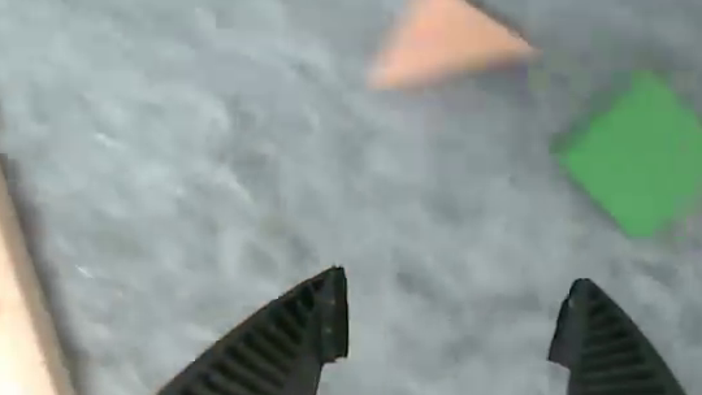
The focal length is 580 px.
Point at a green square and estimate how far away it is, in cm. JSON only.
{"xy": [646, 159], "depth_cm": 17.3}
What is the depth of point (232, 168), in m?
0.180
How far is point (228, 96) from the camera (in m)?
0.175
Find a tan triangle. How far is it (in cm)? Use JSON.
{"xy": [443, 38], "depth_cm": 17.0}
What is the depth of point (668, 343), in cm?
19.4
